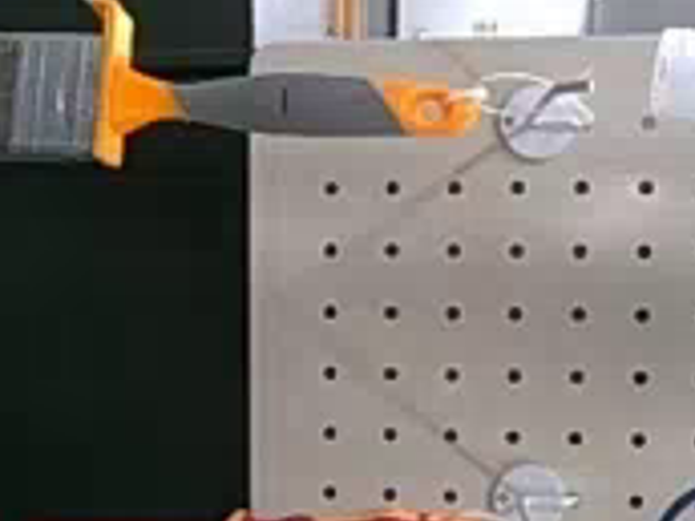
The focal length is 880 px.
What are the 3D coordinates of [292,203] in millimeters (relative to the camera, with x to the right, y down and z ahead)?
(-25, -26, 422)

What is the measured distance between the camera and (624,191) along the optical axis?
40.1cm

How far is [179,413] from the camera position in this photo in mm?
448

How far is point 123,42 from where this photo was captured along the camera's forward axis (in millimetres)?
352

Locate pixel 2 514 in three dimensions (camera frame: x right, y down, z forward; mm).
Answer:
(-182, 135, 455)

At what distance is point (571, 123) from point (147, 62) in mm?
204

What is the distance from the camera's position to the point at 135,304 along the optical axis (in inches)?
17.89

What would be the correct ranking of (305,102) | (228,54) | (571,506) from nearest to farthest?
(305,102) → (571,506) → (228,54)

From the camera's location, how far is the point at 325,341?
418 millimetres

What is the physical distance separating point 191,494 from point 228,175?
0.164 meters

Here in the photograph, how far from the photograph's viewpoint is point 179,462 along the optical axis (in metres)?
0.445

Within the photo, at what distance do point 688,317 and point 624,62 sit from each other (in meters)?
0.119

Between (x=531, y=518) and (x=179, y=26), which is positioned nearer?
(x=531, y=518)

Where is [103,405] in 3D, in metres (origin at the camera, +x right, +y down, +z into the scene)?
(-0.126, 0.076, 0.453)

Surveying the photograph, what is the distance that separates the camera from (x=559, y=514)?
39.9 cm

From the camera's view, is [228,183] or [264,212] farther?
[228,183]

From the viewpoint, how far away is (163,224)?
45.6cm

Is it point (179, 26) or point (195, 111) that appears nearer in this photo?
point (195, 111)

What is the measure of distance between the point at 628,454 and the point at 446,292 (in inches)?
4.46

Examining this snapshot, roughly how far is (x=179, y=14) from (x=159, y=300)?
148mm

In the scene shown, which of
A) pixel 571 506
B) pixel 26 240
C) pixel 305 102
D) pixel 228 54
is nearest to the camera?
pixel 305 102

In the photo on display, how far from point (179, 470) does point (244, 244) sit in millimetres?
121

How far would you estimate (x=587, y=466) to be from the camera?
39.9 centimetres
